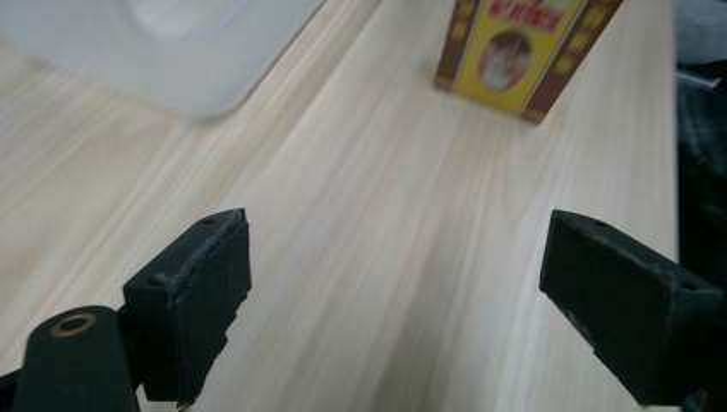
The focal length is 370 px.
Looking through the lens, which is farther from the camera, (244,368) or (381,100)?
(381,100)

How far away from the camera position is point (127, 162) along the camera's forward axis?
167mm

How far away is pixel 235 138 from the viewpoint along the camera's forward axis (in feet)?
0.579

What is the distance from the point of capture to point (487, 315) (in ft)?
0.466

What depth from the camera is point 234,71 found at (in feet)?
0.642

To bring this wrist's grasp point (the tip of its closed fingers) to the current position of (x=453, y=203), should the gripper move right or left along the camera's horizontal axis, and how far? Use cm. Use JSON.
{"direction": "right", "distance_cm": 3.0}

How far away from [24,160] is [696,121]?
0.378 m

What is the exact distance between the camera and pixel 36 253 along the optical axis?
14.6cm

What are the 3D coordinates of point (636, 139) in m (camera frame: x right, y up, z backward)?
(0.139, 0.034, -0.187)

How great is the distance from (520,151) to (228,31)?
0.172 meters

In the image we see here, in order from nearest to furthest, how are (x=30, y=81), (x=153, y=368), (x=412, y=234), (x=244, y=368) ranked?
1. (x=153, y=368)
2. (x=244, y=368)
3. (x=412, y=234)
4. (x=30, y=81)

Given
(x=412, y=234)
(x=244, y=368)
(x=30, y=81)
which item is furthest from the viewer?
(x=30, y=81)

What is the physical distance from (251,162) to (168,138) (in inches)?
1.66

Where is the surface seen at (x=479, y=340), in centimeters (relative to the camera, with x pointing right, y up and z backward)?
(4.3, -5.0, -13.7)

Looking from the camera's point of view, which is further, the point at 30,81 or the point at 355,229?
the point at 30,81

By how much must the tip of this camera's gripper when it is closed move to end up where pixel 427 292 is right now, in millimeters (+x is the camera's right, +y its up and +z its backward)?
(15, -26, -32)

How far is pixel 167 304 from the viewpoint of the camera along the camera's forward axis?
0.061 m

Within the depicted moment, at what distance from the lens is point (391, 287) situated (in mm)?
146

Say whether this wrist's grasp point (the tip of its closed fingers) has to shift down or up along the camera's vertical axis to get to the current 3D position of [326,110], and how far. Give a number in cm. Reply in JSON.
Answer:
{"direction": "up", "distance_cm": 5.6}

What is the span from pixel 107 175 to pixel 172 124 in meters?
0.037

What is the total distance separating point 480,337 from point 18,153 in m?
0.214

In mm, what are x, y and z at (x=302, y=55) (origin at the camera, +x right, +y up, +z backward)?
(-34, 83, -205)

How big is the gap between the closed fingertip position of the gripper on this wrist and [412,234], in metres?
0.045

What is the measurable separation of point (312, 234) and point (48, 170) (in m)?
0.122

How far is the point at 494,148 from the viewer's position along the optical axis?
180 millimetres

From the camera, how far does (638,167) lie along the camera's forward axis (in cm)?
17.9
